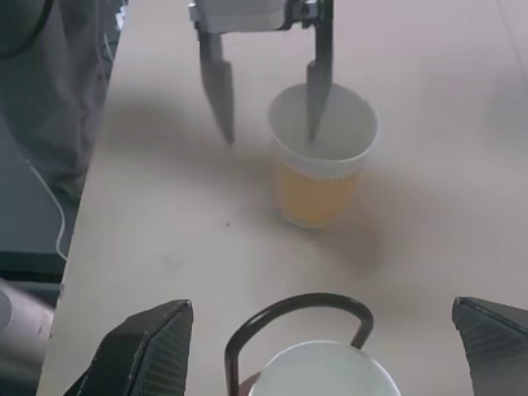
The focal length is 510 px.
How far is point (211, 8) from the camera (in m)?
0.269
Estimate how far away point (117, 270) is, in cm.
36.3
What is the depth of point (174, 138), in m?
0.423
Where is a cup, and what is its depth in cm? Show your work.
Location: (317, 172)
Edge pixels: (277, 158), (368, 151)
Apparent span = √((368 − 277)² + (158 − 151)²) = 91 px
True span ≈ 5.9 cm
Distance from the camera = focal length × true span / apparent span = 510 × 5.9 / 91 = 33.1 cm
